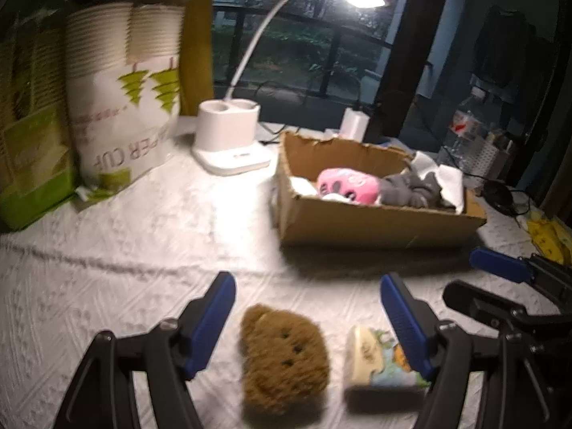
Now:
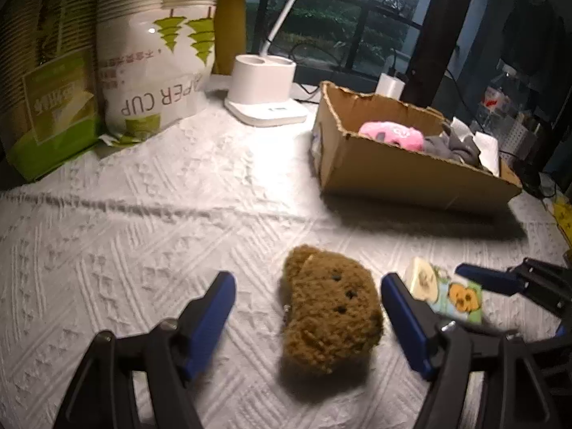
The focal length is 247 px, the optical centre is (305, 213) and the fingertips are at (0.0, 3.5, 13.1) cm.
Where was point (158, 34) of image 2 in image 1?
[123, 91]
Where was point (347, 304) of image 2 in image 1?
[294, 358]
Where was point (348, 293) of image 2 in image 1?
[295, 349]
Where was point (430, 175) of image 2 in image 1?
[386, 223]
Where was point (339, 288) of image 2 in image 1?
[287, 345]
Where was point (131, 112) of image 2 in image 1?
[103, 167]
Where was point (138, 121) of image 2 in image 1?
[110, 175]
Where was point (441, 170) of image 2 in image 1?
[396, 218]
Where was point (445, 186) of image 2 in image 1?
[403, 230]
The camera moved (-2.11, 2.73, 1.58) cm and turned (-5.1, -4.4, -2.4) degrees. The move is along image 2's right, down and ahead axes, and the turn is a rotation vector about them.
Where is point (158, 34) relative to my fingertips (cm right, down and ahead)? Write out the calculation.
Match in image 1: (123, 91)
Lens distortion: too large to triangulate
Depth by eye ≈ 15.6 cm
Right of the camera ≈ -14.1 cm
Down from the camera ≈ -17.1 cm
Offset = (right, down, depth) - fingertips = (-14.1, -17.1, 15.6) - (0.0, 3.5, 13.1) = (-14.1, -20.6, 2.5) cm
Between the fingers? no
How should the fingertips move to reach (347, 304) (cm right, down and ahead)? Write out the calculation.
Match in image 1: (294, 358)
Lens distortion: too large to triangulate
Depth by eye ≈ 11.7 cm
Right of the camera ≈ 2.1 cm
Down from the camera ≈ 4.6 cm
Offset = (right, down, depth) - fingertips = (2.1, 4.6, 11.7) - (0.0, 3.5, 13.1) = (2.1, 1.1, -1.4) cm
Between the fingers? maybe
